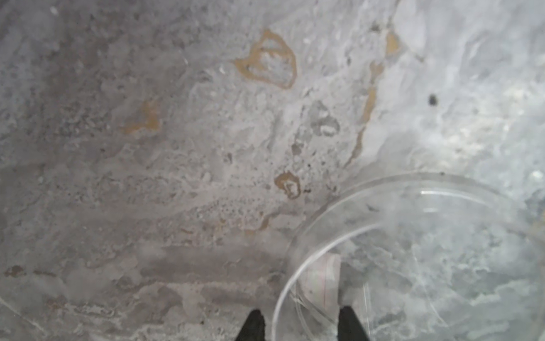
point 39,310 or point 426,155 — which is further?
point 39,310

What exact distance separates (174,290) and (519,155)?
4.84 inches

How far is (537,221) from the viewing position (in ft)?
0.238

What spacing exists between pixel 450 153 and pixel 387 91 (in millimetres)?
24

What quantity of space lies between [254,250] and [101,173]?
0.057 metres

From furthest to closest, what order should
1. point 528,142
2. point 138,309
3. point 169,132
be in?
1. point 138,309
2. point 169,132
3. point 528,142

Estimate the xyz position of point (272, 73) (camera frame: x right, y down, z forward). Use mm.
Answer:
(0, -24, 75)

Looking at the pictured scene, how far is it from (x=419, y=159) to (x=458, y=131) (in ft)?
0.039

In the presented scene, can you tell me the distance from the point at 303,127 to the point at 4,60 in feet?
0.303

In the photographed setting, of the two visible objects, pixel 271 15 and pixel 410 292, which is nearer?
pixel 271 15

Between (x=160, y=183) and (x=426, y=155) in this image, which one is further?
(x=160, y=183)

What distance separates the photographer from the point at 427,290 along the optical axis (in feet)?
0.293

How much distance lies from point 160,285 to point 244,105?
7.7 cm

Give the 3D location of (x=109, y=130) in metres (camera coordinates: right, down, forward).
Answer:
(-0.050, -0.012, 0.093)

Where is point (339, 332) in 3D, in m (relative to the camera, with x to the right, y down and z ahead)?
(0.022, 0.050, 0.090)

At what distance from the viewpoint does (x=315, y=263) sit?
3.74 inches

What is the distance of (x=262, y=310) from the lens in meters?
0.109

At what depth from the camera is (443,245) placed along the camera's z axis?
0.268 ft

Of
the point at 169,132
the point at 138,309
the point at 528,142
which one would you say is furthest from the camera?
the point at 138,309

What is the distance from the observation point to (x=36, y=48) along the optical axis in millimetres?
88

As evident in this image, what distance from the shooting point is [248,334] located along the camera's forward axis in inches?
3.26

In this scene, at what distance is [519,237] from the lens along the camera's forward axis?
7.5 cm

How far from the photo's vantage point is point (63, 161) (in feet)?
0.336
